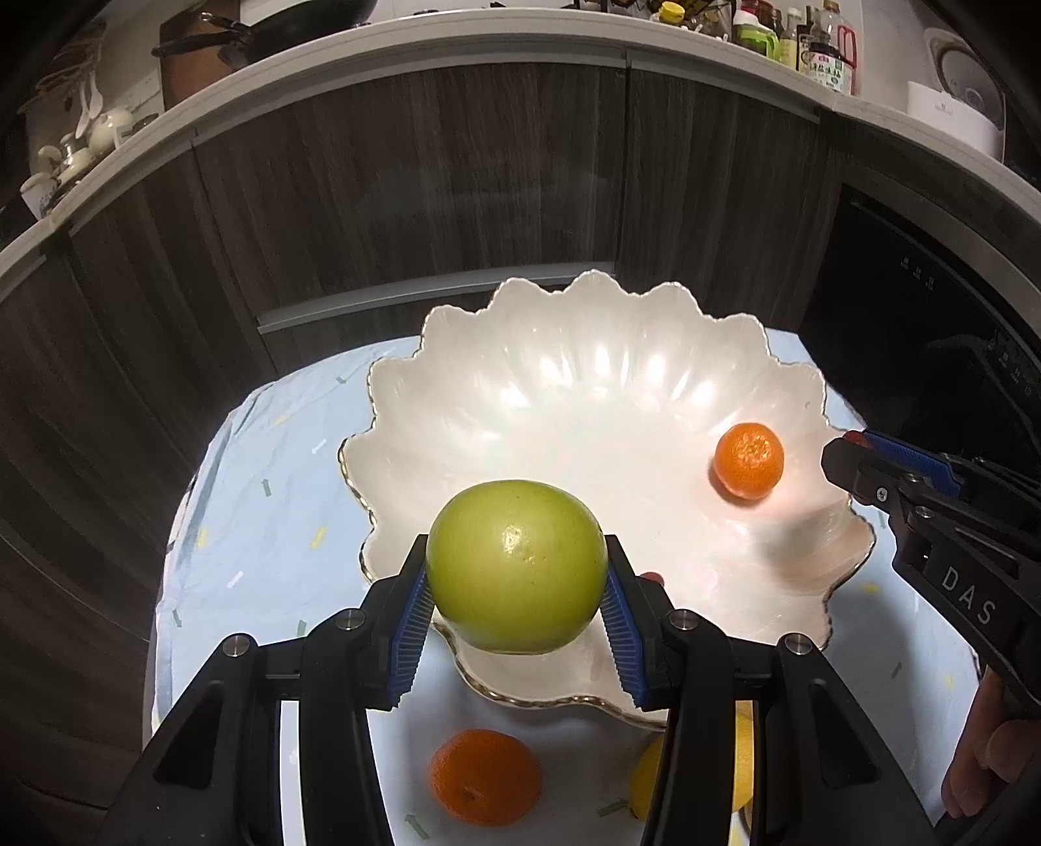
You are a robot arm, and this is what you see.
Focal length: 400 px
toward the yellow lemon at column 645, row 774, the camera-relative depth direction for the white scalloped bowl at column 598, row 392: closer
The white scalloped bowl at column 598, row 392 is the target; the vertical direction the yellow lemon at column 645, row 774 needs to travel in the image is up.
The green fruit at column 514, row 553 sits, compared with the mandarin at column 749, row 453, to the left in the photo.
